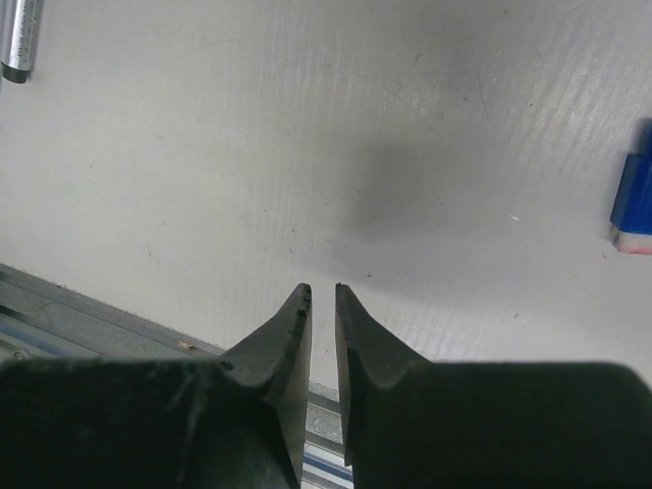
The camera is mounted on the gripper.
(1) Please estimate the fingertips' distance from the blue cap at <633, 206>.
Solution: 4.1 in.
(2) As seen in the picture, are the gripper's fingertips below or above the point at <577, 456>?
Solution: Above.
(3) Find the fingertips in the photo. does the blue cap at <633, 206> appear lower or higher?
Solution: Higher.
